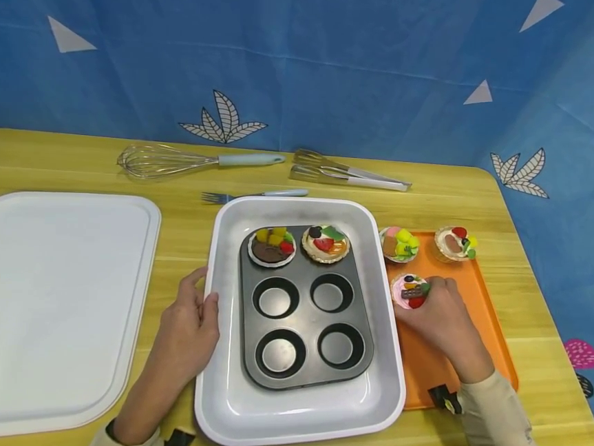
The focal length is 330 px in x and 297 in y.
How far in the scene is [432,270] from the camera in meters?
0.590

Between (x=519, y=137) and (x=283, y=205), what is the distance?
1.593ft

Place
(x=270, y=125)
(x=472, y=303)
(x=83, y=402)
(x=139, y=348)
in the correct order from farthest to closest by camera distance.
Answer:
(x=270, y=125) → (x=472, y=303) → (x=139, y=348) → (x=83, y=402)

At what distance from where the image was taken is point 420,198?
2.169 ft

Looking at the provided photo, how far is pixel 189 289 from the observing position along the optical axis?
419 millimetres

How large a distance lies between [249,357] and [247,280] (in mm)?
117

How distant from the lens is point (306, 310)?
498 millimetres

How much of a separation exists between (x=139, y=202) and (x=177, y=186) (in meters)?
0.069

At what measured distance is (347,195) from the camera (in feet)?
2.114

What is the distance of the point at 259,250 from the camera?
19.68 inches

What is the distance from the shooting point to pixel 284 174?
2.147 ft

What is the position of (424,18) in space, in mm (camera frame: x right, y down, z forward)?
(172, -306, 431)

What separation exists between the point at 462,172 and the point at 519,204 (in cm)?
14.3

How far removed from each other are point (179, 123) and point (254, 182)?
175 mm

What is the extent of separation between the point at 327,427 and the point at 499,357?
0.988 ft

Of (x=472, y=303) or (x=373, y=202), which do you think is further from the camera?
(x=373, y=202)

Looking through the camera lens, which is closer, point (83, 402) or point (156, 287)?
point (83, 402)

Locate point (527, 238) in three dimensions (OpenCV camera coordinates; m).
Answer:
(0.508, 0.038, 0.693)

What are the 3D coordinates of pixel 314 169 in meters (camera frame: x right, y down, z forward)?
(0.035, -0.114, 0.644)

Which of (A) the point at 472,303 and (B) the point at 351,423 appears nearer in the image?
(B) the point at 351,423

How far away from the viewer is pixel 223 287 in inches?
20.06

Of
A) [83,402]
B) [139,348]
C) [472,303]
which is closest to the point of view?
[83,402]

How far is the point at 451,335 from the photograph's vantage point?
15.74 inches
